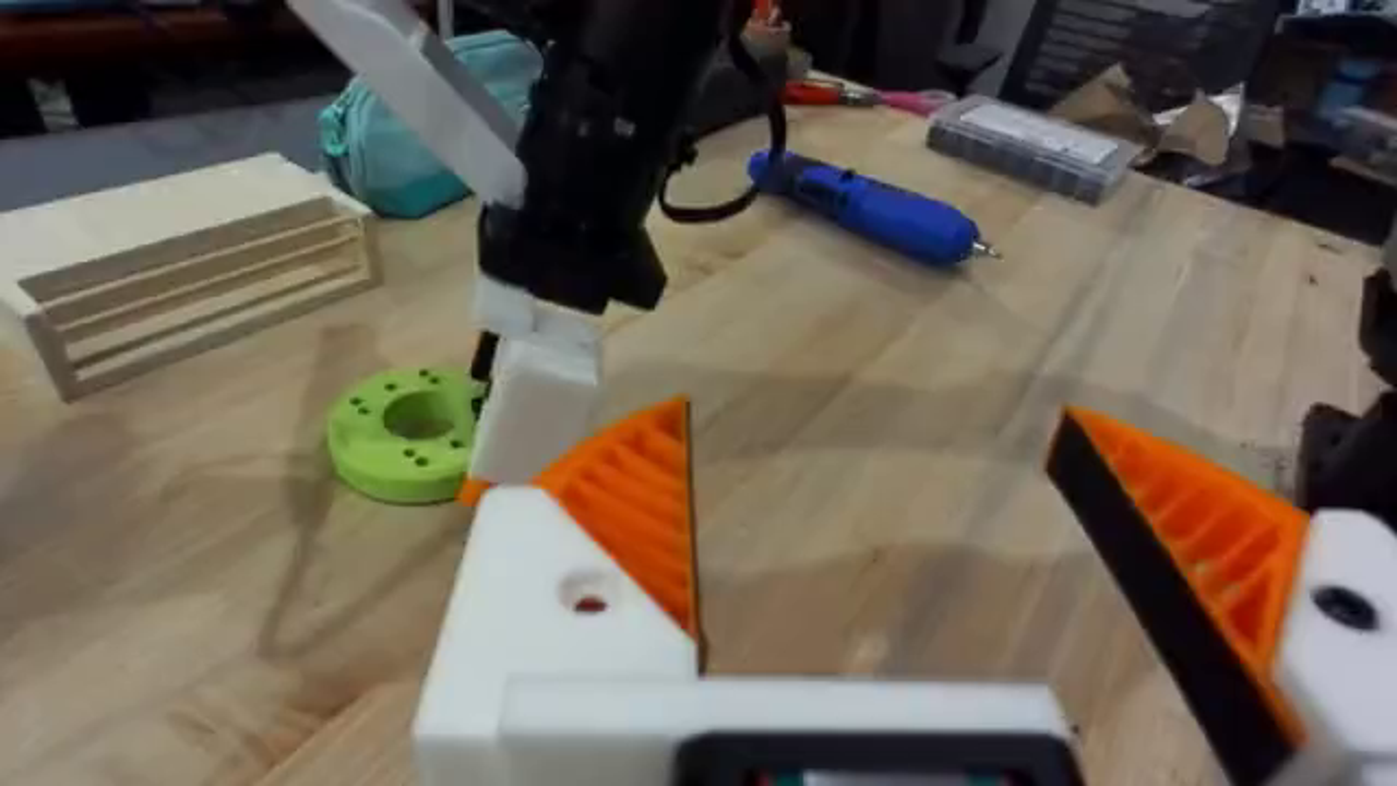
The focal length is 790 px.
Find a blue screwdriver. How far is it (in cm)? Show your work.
Position in the image: (909, 221)
Edge pixels: (863, 235), (884, 184)
Apparent size = √((884 − 863)² + (235 − 184)²) = 55 px
Actual size ≈ 4.2 cm
Distance = focal length × actual size / apparent size = 790 × 4.2 / 55 = 60.3 cm
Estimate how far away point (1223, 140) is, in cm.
141.4
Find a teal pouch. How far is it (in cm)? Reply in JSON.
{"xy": [385, 171], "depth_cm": 56.3}
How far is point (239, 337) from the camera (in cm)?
45.5
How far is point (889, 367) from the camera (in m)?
0.511
